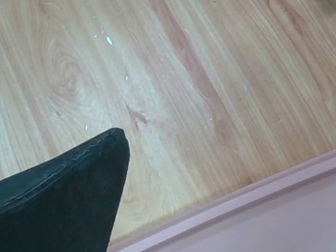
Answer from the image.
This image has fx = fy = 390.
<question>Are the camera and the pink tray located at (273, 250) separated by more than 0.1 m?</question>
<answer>yep</answer>
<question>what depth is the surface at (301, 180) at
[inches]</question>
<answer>11.1</answer>
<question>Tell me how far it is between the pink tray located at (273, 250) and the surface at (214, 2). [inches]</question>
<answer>8.5</answer>
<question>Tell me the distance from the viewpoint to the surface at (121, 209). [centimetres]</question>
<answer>34.3</answer>
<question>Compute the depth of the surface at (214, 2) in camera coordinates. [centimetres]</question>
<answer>34.7</answer>
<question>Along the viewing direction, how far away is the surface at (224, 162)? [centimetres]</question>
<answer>33.0</answer>
